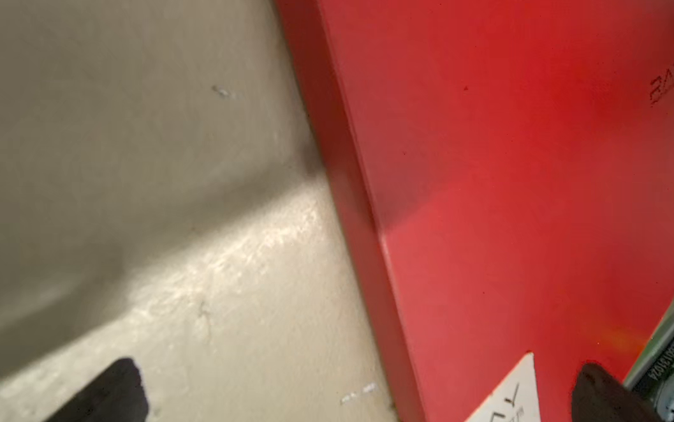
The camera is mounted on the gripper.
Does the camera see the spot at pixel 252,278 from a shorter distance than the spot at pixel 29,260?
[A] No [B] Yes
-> A
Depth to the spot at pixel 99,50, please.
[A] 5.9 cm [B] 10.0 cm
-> B
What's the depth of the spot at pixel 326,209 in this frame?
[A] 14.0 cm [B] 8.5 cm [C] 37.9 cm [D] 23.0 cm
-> A
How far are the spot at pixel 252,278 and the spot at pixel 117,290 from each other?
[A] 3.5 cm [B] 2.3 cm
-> A
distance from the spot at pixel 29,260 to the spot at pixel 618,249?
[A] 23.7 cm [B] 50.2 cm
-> A
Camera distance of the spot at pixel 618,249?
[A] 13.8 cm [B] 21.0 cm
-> B
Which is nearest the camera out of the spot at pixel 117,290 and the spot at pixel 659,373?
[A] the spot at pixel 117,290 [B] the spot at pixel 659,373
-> A
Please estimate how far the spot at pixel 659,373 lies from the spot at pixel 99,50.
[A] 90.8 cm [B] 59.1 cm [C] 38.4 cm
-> C
